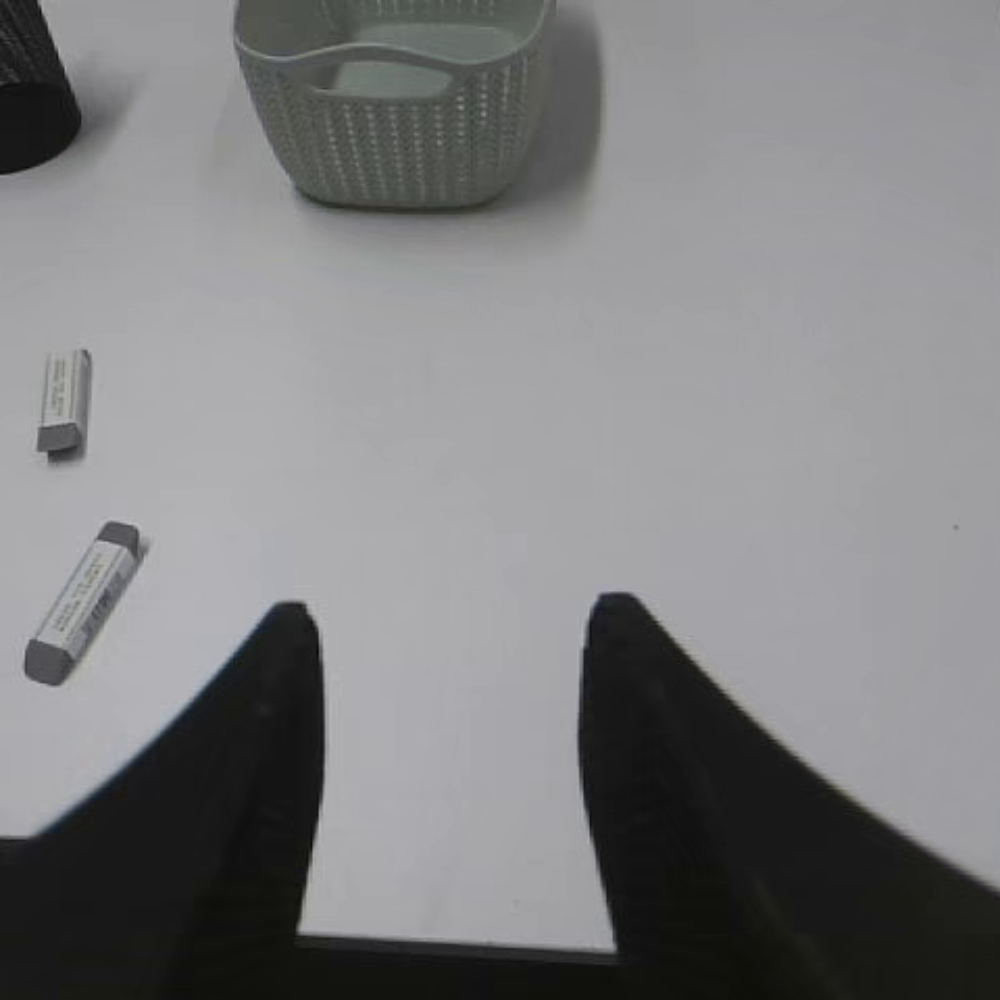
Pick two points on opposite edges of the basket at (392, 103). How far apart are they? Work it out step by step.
Physical size ≈ 13.8 cm
Opposite edges: (255, 104), (542, 104)
Apparent size = 542 − 255 = 287 px
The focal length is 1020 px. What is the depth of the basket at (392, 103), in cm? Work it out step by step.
Depth = focal length × physical size / apparent size = 1020 × 13.8 / 287 = 49.0 cm
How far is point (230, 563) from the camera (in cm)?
39.6
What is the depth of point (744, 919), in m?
0.06
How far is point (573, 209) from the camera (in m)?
0.52
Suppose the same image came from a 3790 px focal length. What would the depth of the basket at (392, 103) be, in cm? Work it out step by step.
Depth = focal length × physical size / apparent size = 3790 × 13.8 / 287 = 182.2 cm
